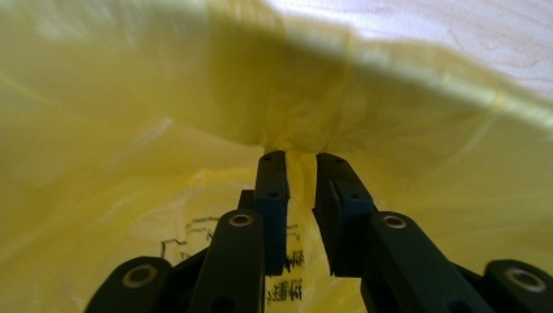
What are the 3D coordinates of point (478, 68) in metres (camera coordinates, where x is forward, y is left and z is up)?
(0.202, -0.145, 0.063)

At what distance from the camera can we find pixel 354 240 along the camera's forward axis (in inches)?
3.08

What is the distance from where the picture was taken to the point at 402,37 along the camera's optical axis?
18.8 cm

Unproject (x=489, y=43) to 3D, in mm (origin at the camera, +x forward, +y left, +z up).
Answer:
(200, -152, 80)

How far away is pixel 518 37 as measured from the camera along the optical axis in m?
0.203

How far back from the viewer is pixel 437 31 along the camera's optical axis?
0.192 meters

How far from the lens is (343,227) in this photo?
77 millimetres

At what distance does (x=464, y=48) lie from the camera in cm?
19.7

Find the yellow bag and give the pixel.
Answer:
(131,98)

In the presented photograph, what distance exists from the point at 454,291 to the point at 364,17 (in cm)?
17.7

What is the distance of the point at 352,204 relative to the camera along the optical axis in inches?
2.99

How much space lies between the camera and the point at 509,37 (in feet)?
0.662

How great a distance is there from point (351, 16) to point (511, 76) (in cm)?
13.0
